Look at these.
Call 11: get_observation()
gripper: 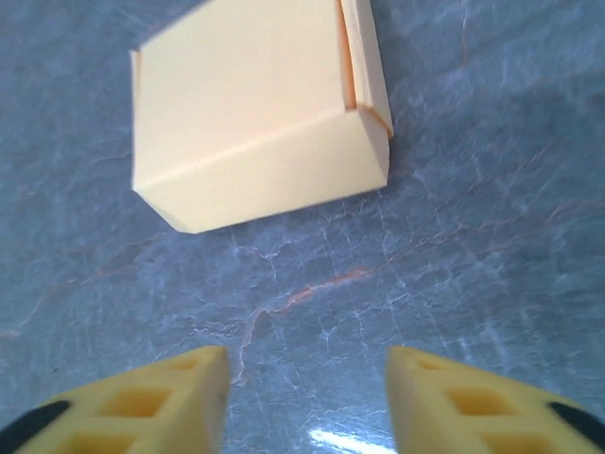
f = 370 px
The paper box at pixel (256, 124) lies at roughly 175 millimetres from the camera.
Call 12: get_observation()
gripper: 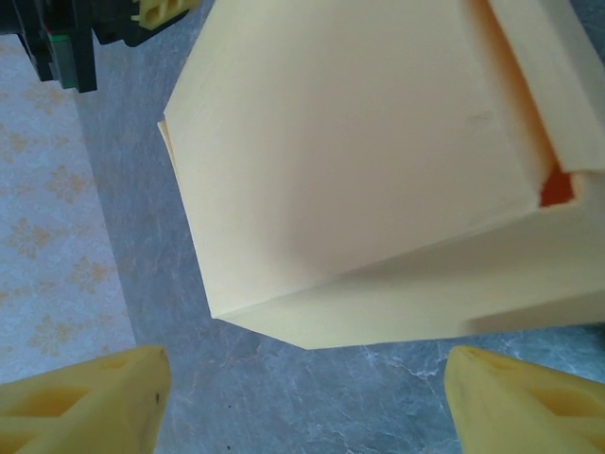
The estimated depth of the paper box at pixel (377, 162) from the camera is 78 millimetres.
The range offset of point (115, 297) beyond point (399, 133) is 500 millimetres.
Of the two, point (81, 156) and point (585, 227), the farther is point (81, 156).
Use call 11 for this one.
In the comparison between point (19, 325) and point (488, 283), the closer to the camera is point (488, 283).
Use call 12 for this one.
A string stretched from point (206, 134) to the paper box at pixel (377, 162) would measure 84 millimetres.
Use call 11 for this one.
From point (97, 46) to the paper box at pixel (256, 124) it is 277 millimetres.
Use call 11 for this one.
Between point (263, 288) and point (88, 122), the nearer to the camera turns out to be point (263, 288).
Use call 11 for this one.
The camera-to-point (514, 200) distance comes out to 158 millimetres.
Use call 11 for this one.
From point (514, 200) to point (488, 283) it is 37 millimetres.
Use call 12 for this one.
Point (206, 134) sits 140 millimetres from the camera.
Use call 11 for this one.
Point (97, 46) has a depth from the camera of 350 millimetres.
